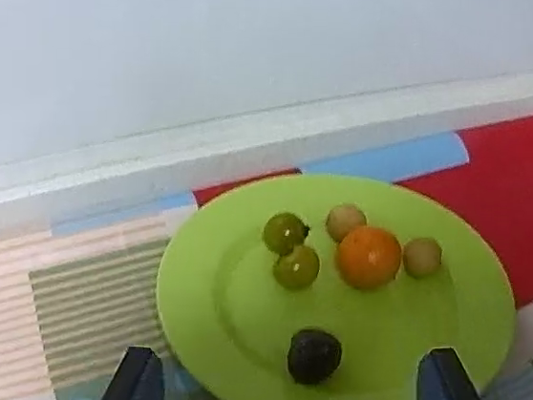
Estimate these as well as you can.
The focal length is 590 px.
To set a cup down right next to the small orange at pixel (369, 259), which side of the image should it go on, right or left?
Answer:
right
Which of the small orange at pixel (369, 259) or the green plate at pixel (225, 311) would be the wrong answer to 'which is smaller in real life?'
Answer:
the green plate
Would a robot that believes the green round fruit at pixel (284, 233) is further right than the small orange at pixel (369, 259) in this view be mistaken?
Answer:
yes
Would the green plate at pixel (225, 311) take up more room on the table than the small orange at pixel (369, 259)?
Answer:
yes
